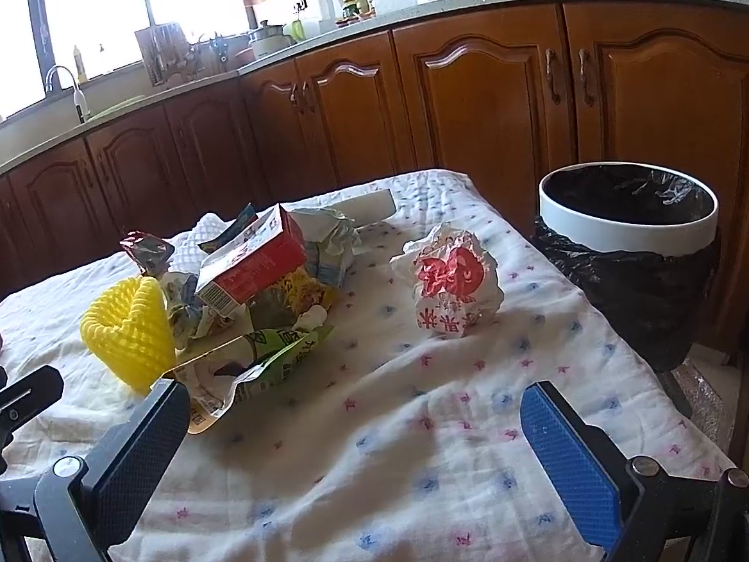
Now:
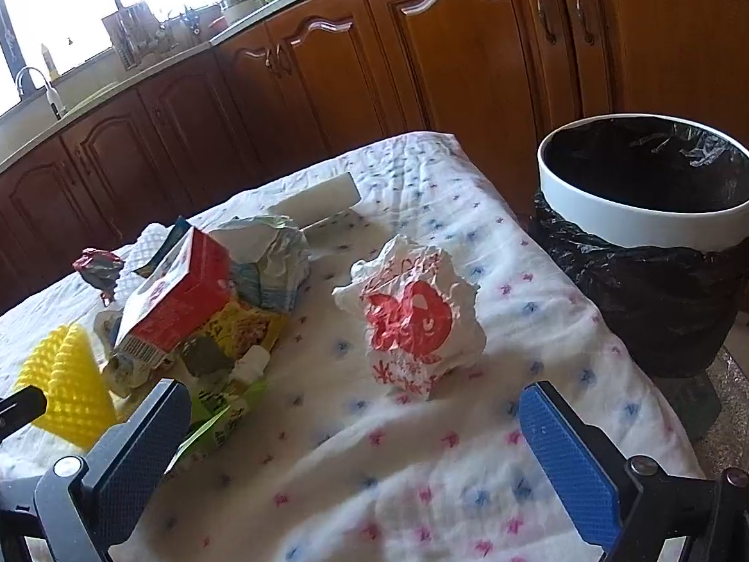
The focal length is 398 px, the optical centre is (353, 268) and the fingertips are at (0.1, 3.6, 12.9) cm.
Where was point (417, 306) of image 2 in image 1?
[459, 263]
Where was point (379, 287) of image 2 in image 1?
[430, 253]
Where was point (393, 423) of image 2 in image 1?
[438, 350]
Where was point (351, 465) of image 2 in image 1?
[405, 380]
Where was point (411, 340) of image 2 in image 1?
[455, 285]
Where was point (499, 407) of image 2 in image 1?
[514, 342]
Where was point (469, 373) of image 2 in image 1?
[491, 320]
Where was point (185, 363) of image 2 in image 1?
[251, 317]
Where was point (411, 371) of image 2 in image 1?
[453, 309]
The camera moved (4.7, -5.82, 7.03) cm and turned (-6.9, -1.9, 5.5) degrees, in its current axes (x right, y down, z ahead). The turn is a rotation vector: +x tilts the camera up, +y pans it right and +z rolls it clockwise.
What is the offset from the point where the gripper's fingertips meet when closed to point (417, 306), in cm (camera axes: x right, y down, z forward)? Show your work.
Match in image 1: (459, 263)
Lens distortion: small
Corrected for the turn = (459, 263) rotated by (6.9, 1.9, -5.5) degrees = (471, 204)
Shift in y = 204 - 306 = -102 px
Pixels from centre = 204 - 268 = -64 px
Depth = (focal length * move down - pixels from centre * move ahead) / shift = (398 * (-5.82) - (-64) * 7.03) / (-102) = (-2316.36 - (-449.92)) / (-102) = -1866.44 / (-102) = 18.3 cm
Right of the camera = (x - centre x) * depth / focal length = (417 - 353) * 18.3 / 398 = 2.9 cm
Down from the camera = (y - centre y) * depth / focal length = (306 - 268) * 18.3 / 398 = 1.7 cm
Offset = (right, down, depth) - fingertips = (2.9, 1.7, 18.3) - (0.1, 3.6, 12.9) = (2.8, -1.9, 5.4) cm
Would closing now pinch that exact spot? no
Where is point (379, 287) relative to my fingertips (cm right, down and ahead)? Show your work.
Match in image 1: (430, 253)
Lens distortion: small
Corrected for the turn = (430, 253) rotated by (6.9, 1.9, -5.5) degrees = (441, 196)
Shift in y = 196 - 287 = -91 px
Pixels from centre = 196 - 268 = -72 px
Depth = (focal length * move down - pixels from centre * move ahead) / shift = (398 * (-5.82) - (-72) * 7.03) / (-91) = (-2316.36 - (-506.16)) / (-91) = -1810.2 / (-91) = 19.9 cm
Right of the camera = (x - centre x) * depth / focal length = (379 - 353) * 19.9 / 398 = 1.3 cm
Down from the camera = (y - centre y) * depth / focal length = (287 - 268) * 19.9 / 398 = 0.9 cm
Offset = (right, down, depth) - fingertips = (1.3, 0.9, 19.9) - (0.1, 3.6, 12.9) = (1.2, -2.7, 7.0) cm
Would closing now pinch that exact spot? no
